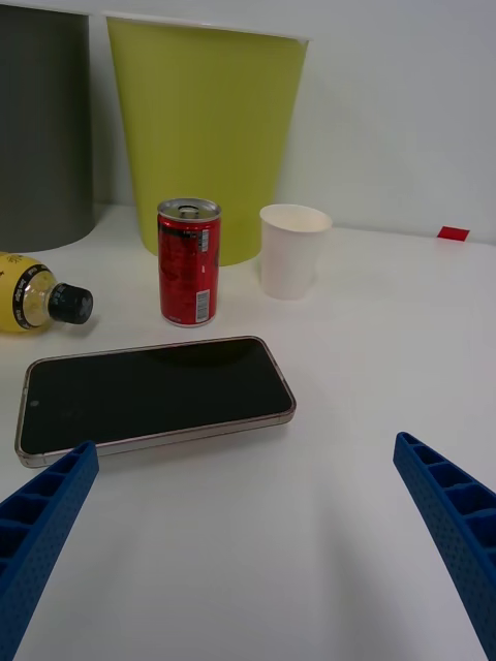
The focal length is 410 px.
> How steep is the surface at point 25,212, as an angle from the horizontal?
About 83 degrees.
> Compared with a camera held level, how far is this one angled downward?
About 36 degrees.
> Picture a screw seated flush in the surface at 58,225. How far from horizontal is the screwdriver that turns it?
About 7 degrees.
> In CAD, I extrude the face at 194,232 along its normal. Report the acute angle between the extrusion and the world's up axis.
About 89 degrees.
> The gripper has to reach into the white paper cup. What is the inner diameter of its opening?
About 63mm.
